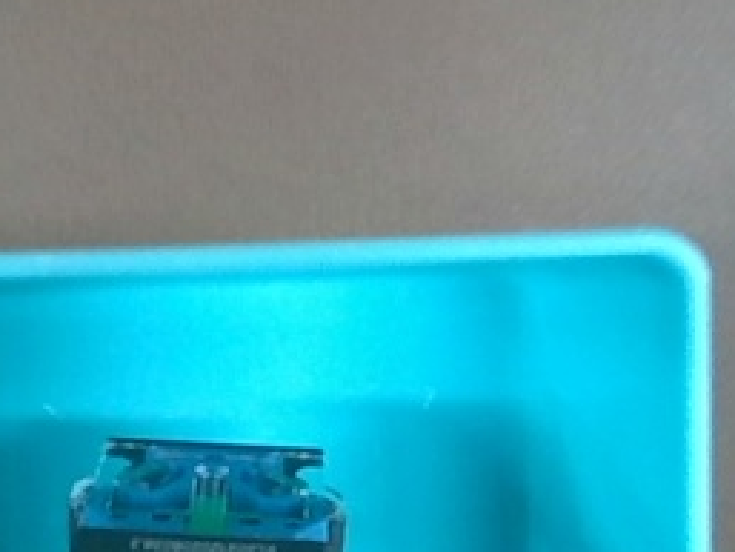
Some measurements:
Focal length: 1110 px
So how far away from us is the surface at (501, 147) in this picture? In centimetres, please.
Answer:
21 cm
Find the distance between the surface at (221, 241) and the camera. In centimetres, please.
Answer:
21 cm
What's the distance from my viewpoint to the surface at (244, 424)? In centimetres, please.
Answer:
21 cm
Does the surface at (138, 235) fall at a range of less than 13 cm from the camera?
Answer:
no
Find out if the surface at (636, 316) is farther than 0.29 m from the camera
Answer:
no
